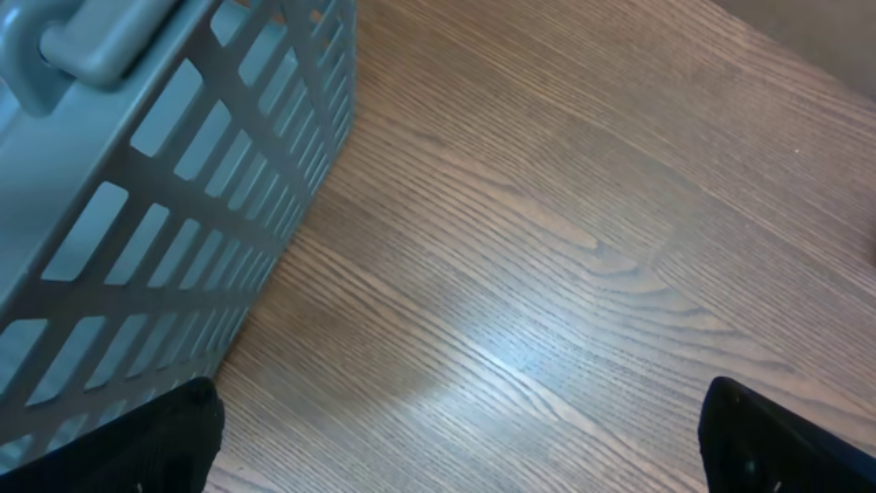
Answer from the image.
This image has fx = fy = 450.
Question for the scene: gripper goes 2 cm ahead in its facing direction — is the grey slatted basket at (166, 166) still beyond it? Return JSON. -> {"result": true}
how much to nudge the hand left or right for the grey slatted basket
In centimeters, please. Return JSON. Use signs: + is right. -> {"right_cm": -7.0}
What's the vertical misalignment between the gripper heading and the grey slatted basket, seen in the wrist cam (centimeters)? Return JSON. Use signs: + is down. -> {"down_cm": -4.1}
